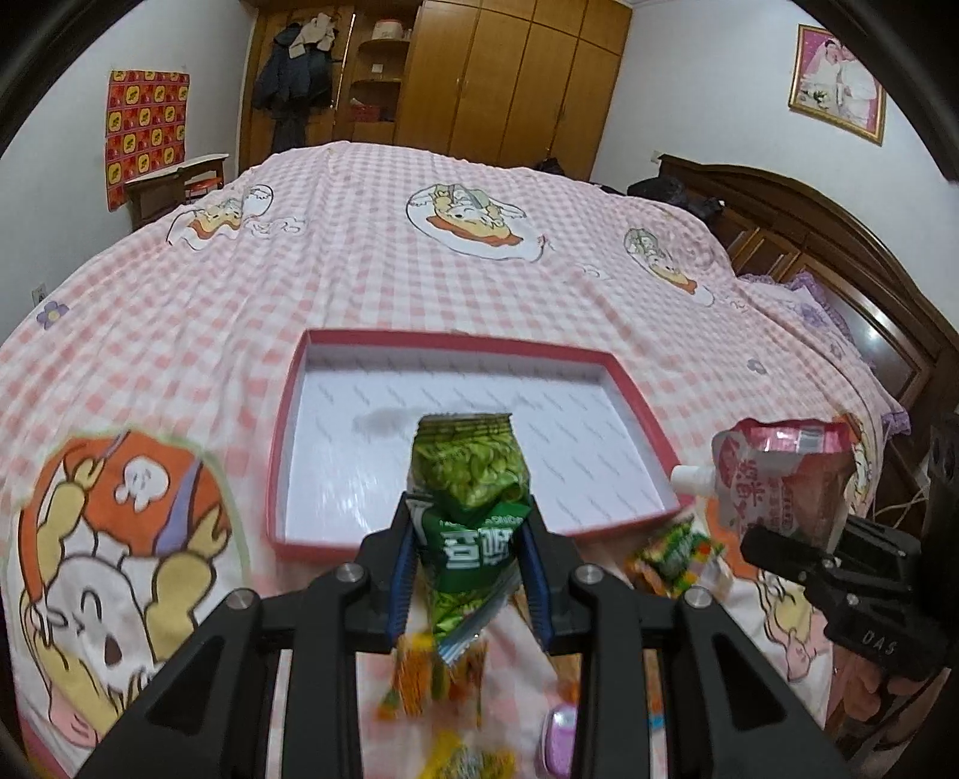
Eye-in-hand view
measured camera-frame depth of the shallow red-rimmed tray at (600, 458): 28 centimeters.
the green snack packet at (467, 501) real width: 3 centimeters.
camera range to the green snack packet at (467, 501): 9 centimeters.
